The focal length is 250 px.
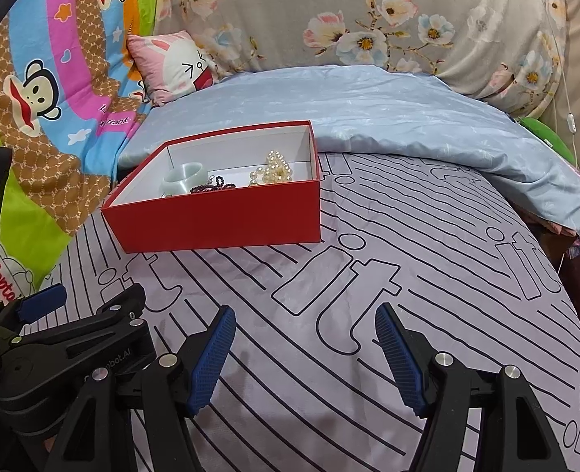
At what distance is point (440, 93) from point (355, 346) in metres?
0.982

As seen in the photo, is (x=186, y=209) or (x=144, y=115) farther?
(x=144, y=115)

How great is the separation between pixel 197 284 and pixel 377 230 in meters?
0.181

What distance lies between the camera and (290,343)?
0.557ft

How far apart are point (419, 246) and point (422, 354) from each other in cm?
17.4

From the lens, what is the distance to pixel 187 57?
777 millimetres

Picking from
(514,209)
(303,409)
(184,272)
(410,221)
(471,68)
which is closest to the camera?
(303,409)

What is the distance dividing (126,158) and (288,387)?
49.9 cm

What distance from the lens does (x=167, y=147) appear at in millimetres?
353

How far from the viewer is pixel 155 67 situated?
0.689 m

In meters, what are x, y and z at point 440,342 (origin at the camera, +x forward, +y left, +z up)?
(0.151, -0.110, -0.078)

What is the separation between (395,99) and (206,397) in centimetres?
72.8

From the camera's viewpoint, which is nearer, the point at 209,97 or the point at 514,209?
the point at 514,209

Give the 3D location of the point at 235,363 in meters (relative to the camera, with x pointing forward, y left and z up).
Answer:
(0.161, 0.040, -0.089)

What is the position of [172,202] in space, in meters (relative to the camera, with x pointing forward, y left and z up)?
(0.207, 0.104, 0.030)

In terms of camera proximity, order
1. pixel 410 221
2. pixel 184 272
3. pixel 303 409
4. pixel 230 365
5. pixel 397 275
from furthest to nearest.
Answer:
pixel 410 221, pixel 184 272, pixel 397 275, pixel 230 365, pixel 303 409

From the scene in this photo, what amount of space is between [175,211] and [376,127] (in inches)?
13.47

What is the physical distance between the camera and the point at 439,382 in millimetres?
60

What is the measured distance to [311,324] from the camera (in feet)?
0.586

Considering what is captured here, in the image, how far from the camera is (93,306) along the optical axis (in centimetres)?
19.8

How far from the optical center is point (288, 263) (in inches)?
8.82

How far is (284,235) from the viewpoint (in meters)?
0.235

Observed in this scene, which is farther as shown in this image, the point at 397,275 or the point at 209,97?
the point at 209,97
